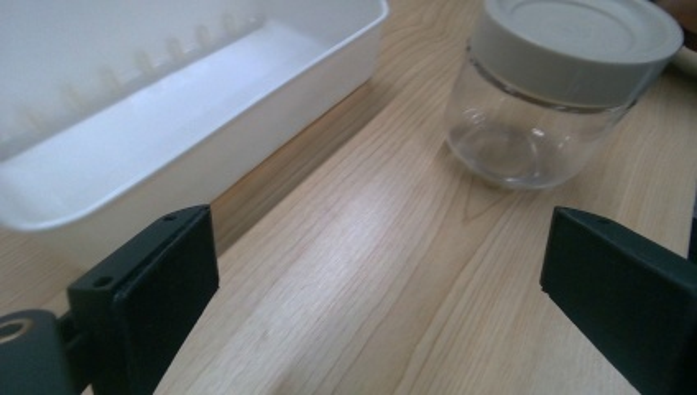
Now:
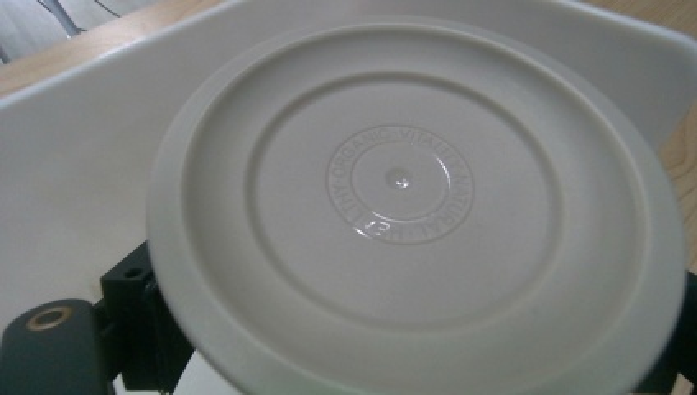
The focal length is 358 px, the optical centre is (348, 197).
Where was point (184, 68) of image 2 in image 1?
out of view
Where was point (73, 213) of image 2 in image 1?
[50, 20]
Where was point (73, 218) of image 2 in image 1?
[50, 24]
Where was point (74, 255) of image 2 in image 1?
[50, 56]
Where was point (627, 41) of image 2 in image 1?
out of view
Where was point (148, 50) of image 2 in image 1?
out of view
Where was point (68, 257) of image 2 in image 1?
[46, 56]
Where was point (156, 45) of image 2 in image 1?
out of view
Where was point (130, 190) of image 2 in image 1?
[88, 16]
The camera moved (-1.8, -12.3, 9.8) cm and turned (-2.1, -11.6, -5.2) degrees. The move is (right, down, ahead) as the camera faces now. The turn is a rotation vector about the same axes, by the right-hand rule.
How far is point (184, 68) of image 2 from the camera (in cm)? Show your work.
Same point in image 1: out of view, so can't triangulate
Depth: about 12.1 cm
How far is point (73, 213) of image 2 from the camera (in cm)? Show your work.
Same point in image 1: (50, 20)
Lens distortion: small
Without the rotation = (50, 20) rotated by (2.1, 11.6, 5.2) degrees = (167, 6)
Disparity in y = 6 - 213 = -207 px
Pixels from centre = 6 - 197 = -191 px
Depth = (focal length * move down - pixels from centre * move ahead) / disparity = (358 * (-12.3) - (-191) * 9.8) / (-207) = (-4403.4 - (-1871.8)) / (-207) = -2531.6 / (-207) = 12.2 cm
